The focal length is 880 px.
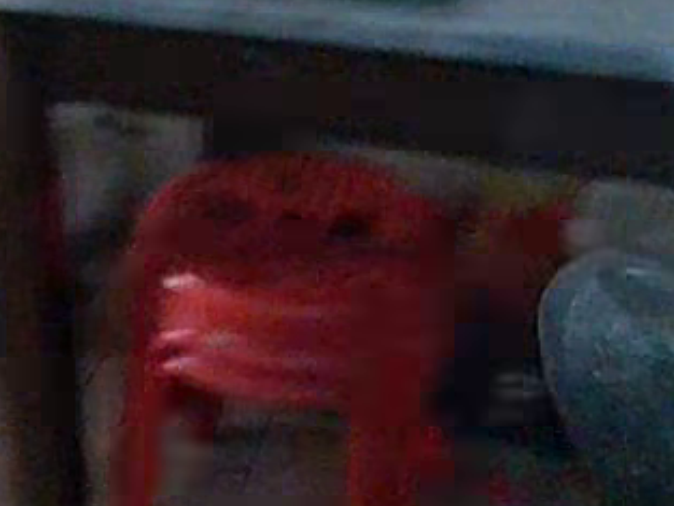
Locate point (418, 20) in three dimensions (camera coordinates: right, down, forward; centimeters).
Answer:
(4.3, -12.7, 48.7)

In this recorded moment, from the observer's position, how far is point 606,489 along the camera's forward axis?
3.53 inches

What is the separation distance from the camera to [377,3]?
1.663ft

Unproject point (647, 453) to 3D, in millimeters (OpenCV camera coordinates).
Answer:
(27, 18, 81)

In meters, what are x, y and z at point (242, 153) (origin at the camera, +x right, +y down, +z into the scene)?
(-0.093, -0.095, 0.835)

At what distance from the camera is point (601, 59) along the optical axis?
46.4cm

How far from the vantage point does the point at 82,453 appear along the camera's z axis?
82.9 cm

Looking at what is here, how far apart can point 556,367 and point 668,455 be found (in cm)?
2.3

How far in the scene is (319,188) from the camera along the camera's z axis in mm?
811

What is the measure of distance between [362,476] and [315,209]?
0.237 metres

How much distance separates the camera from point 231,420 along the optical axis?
1083mm

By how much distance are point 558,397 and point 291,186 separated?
0.716 metres

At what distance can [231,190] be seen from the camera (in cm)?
79.7

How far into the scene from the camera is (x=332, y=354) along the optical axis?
68.9 centimetres

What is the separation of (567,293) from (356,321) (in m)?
0.577

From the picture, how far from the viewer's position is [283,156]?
83.5cm
